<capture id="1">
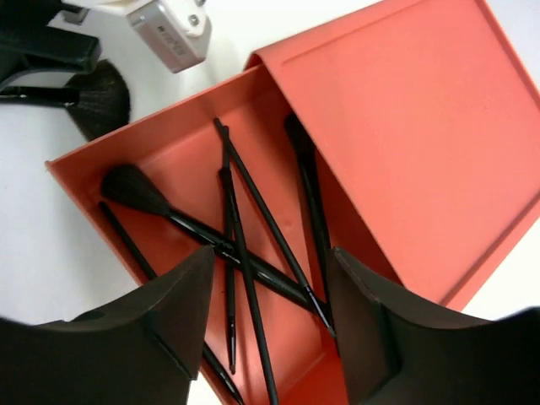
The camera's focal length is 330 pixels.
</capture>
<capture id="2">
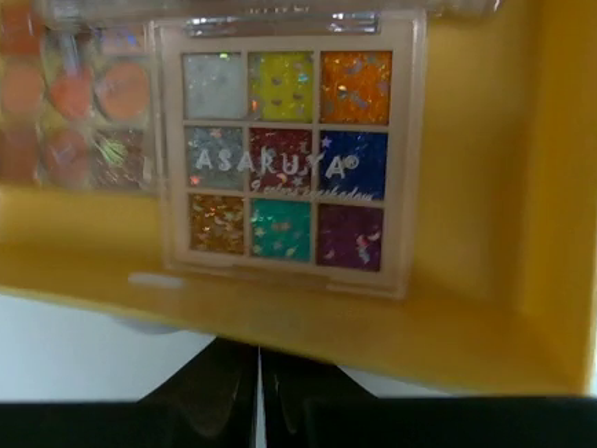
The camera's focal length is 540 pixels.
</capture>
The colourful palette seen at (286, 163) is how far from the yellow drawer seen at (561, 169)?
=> around 2.7 inches
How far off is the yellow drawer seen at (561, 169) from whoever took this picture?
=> around 5.0 inches
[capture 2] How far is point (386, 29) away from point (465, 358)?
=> around 3.2 inches
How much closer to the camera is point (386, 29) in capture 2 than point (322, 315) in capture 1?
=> 3.3 inches
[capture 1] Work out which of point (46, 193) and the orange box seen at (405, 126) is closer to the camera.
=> the orange box seen at (405, 126)
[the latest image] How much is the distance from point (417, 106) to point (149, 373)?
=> around 4.6 inches
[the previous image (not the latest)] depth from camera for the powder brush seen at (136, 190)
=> around 7.4 inches
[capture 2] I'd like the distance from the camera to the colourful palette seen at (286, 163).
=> around 5.9 inches
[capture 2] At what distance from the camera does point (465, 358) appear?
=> around 4.4 inches
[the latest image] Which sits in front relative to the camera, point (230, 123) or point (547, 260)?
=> point (547, 260)
